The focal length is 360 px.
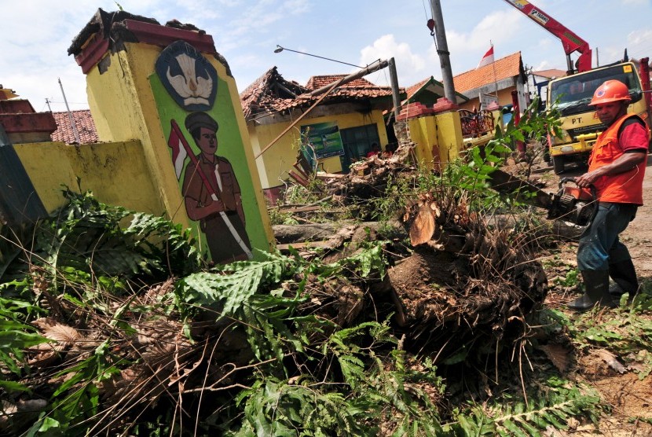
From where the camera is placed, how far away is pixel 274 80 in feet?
45.7

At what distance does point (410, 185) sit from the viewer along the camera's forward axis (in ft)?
15.5

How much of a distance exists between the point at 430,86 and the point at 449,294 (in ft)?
58.8

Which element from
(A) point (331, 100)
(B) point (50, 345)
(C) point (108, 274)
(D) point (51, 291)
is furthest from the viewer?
(A) point (331, 100)

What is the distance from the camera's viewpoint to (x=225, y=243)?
4.64 m

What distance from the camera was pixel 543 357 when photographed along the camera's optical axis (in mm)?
2666

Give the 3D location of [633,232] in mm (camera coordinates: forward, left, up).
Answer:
(4996, -4270, -191)

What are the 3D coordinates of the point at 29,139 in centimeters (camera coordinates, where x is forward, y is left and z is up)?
(298, 246, 65)

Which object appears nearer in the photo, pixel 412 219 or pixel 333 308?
pixel 333 308

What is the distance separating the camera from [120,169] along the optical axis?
3.76 m

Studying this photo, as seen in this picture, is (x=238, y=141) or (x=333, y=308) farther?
(x=238, y=141)

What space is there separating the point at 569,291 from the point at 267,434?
11.1 feet

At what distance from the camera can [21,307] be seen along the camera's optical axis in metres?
2.02

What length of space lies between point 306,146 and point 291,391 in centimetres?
1098

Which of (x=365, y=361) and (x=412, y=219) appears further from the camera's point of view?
(x=412, y=219)

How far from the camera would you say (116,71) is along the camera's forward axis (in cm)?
392

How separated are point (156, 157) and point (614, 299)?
4.78m

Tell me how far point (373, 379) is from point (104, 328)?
1.46 metres

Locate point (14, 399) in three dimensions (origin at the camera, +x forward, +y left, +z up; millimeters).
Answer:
(1555, 1346, -782)

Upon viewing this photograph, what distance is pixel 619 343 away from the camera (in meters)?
2.72

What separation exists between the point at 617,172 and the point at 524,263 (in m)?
1.29

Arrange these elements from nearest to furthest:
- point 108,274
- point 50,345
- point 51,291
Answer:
1. point 50,345
2. point 51,291
3. point 108,274

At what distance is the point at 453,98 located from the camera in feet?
37.4
